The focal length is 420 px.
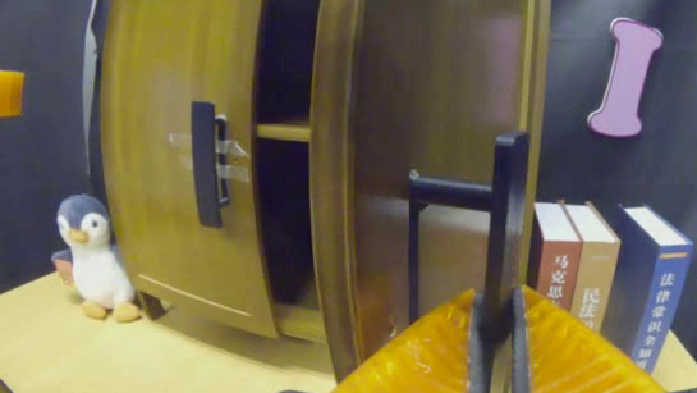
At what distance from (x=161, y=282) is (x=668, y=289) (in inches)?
26.14

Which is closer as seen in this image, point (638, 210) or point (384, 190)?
point (384, 190)

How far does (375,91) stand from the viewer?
13.9 centimetres

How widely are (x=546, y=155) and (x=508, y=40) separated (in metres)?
0.745

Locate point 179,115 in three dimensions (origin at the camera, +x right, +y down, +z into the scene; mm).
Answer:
(-206, -94, 453)

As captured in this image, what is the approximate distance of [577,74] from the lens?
827mm

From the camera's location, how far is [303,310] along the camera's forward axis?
0.538 meters

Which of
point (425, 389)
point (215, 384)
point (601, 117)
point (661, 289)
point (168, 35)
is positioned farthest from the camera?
point (601, 117)

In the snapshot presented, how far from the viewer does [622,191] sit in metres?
0.886

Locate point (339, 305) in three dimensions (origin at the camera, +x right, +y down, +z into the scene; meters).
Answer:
(-0.006, 0.045, 0.150)

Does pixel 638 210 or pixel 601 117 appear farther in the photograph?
pixel 601 117

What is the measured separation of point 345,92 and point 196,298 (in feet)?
1.704

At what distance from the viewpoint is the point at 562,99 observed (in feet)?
2.820

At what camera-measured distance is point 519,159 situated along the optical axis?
113 millimetres

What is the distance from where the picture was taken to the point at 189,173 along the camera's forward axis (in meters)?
0.473

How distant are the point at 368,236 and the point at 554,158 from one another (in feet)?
3.007

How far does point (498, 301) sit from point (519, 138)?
2.44 inches

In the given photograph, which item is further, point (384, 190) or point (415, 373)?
point (384, 190)

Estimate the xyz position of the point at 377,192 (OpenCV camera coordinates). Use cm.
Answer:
(1.1, -0.2, 15.3)

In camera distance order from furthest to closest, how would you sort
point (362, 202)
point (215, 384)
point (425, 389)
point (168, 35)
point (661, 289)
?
point (215, 384) > point (168, 35) > point (661, 289) > point (362, 202) > point (425, 389)

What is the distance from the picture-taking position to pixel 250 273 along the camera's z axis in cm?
49.0

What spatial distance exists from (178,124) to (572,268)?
47.9cm

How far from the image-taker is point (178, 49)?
0.429 meters
